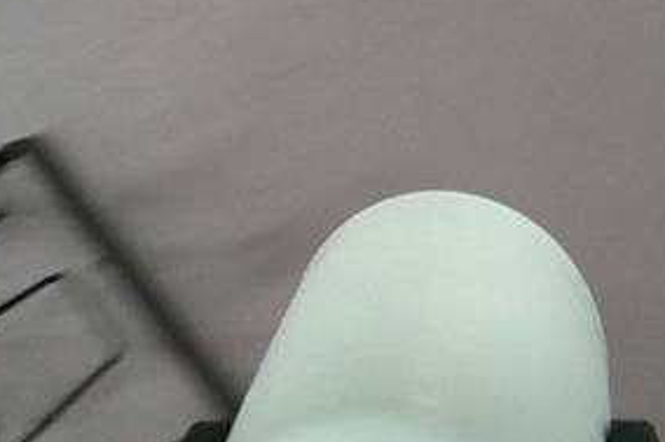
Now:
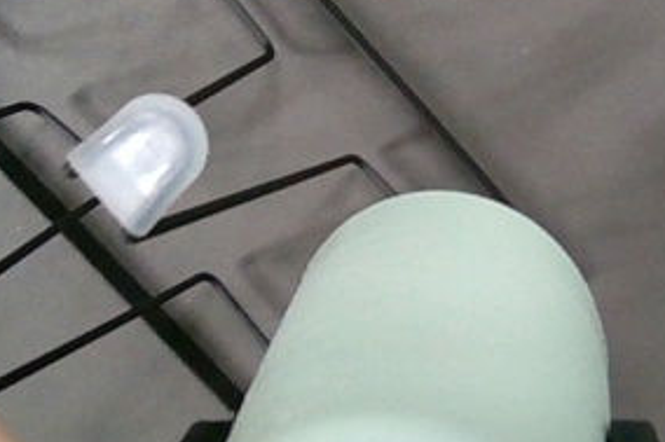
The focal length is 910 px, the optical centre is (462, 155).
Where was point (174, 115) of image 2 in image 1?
out of view
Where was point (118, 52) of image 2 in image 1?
out of view
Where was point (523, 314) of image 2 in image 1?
moved
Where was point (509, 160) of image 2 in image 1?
out of view
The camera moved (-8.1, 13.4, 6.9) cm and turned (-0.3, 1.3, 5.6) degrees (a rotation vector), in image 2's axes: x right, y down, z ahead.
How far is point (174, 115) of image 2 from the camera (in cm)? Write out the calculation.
Match in image 1: out of view, so can't triangulate
Estimated depth ~ 16.4 cm
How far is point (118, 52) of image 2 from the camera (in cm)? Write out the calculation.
Match in image 1: out of view, so can't triangulate
Estimated depth ~ 31.9 cm
